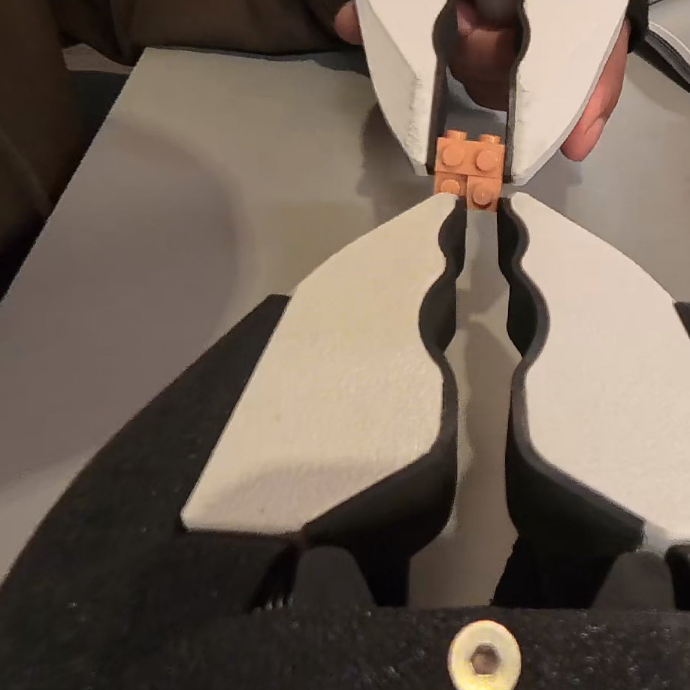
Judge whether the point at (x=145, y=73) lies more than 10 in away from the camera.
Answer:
yes
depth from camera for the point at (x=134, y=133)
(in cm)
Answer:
about 30.3 cm
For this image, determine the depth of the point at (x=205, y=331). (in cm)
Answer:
about 23.9 cm
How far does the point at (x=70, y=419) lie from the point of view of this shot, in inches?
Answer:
about 9.2 in
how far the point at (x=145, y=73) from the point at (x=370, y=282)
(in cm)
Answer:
about 28.3 cm
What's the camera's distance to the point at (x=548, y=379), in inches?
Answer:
about 3.1 in
